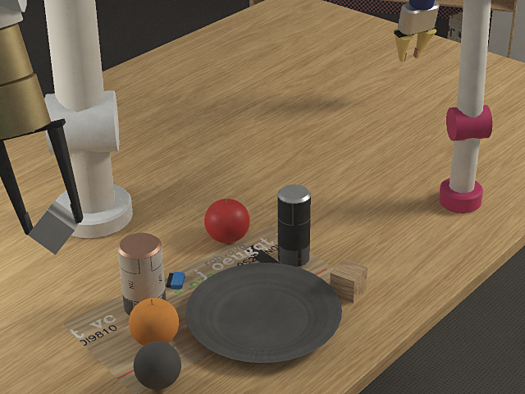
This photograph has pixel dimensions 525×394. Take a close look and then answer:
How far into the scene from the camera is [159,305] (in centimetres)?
145.3

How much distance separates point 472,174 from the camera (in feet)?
5.707

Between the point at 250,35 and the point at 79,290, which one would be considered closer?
the point at 79,290

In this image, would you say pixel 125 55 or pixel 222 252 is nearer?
pixel 222 252

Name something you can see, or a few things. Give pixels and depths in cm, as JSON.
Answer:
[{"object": "can", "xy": [140, 269], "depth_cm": 147.4}, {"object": "plug", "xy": [175, 280], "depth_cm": 159.7}]

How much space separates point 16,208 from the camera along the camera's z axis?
122.1 cm

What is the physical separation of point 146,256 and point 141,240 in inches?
1.48

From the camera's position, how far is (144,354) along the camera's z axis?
54.05 inches

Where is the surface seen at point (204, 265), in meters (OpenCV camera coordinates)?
(-0.096, 0.113, 1.645)

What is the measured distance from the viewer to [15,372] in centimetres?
143.6

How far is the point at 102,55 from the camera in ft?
14.461

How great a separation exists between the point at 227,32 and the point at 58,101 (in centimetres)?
89.1

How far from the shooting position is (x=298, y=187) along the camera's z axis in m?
1.593

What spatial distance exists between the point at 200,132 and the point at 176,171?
0.154 m

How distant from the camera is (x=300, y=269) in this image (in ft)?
5.250

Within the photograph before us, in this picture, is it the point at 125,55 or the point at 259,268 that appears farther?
the point at 125,55

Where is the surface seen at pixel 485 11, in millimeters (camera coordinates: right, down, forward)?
(357, -298, 1598)

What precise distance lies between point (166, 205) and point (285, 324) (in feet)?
1.303
